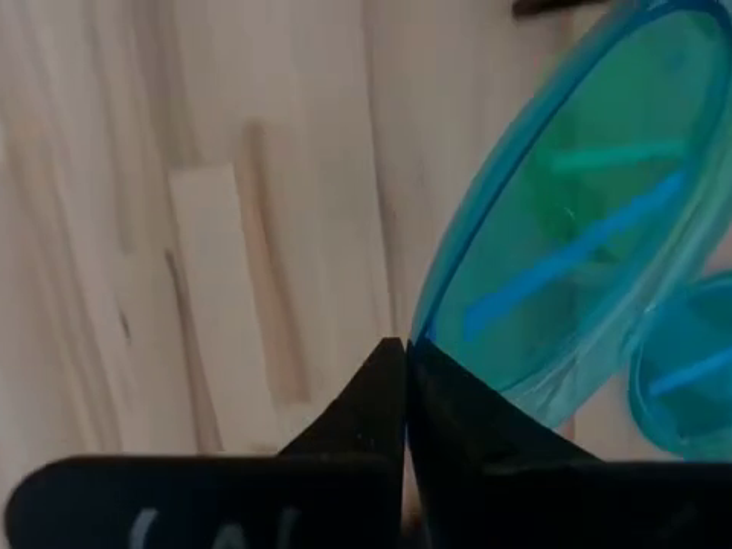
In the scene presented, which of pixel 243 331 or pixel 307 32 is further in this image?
pixel 243 331

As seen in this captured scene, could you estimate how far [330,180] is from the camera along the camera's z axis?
1.078ft

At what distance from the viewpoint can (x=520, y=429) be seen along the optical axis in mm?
66

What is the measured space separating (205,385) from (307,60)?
0.23 metres

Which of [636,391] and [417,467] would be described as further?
[636,391]

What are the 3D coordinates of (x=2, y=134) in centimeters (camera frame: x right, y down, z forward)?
(-22.4, -8.6, 30.2)

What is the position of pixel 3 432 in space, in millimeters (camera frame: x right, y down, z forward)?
(-256, 112, 344)

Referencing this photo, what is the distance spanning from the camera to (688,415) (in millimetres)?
396

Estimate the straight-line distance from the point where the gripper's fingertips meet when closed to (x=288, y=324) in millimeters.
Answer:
247

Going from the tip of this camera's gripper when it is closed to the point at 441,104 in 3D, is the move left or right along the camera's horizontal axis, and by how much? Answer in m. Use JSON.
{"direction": "right", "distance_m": 0.039}

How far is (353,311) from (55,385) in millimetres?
213

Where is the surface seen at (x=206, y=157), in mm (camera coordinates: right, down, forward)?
(-102, -75, 317)

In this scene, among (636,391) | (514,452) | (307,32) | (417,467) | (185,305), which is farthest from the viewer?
(636,391)

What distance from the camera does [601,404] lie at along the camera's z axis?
15.35 inches

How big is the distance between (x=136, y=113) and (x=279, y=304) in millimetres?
151

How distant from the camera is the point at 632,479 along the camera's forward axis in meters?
0.04

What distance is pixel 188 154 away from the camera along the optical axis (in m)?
0.32

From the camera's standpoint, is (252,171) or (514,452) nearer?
(514,452)

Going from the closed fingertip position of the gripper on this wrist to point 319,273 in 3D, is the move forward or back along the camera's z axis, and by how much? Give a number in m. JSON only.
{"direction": "forward", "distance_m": 0.232}

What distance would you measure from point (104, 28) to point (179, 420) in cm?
26.1

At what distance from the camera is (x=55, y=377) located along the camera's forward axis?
0.34 metres

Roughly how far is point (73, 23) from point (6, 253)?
15.0 cm

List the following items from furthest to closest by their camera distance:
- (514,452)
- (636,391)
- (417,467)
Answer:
(636,391) > (417,467) > (514,452)

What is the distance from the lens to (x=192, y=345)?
13.54 inches

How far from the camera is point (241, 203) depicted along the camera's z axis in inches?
12.83

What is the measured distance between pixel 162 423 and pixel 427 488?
0.32m

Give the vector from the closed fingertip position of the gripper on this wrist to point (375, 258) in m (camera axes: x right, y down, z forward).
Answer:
(-0.003, -0.031, 0.234)
